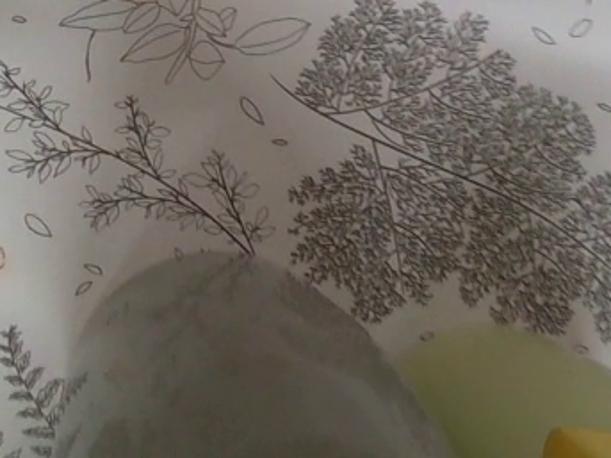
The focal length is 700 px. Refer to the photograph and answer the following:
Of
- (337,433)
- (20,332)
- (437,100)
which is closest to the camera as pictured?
(337,433)

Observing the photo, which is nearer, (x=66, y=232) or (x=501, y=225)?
(x=66, y=232)

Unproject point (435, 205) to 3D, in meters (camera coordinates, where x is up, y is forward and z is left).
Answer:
(0.007, 0.201, -0.037)

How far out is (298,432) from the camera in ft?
0.320

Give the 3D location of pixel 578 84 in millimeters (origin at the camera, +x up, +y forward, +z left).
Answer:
(42, 208, -80)

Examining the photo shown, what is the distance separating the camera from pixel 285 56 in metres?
0.185

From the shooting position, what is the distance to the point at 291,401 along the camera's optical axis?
0.343 ft

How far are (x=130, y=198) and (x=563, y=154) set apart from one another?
0.126 meters

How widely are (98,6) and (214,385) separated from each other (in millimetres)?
109

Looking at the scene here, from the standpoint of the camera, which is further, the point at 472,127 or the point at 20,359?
the point at 472,127

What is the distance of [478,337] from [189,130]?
0.101 meters

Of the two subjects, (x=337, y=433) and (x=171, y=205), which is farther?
(x=171, y=205)

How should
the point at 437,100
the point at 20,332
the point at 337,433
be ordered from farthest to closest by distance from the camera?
1. the point at 437,100
2. the point at 20,332
3. the point at 337,433

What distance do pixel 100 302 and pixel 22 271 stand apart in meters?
0.021

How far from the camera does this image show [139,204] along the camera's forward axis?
0.179 m

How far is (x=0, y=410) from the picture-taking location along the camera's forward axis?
176mm

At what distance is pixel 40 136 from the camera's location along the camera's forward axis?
17.1 cm

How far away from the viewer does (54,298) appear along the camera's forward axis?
6.93 inches

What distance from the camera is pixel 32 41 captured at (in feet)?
0.552

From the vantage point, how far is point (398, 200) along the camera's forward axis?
198mm

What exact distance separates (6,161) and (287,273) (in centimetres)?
7.8

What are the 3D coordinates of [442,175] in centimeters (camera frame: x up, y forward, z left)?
(1.5, 20.0, -3.9)

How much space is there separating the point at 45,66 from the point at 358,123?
3.32 inches
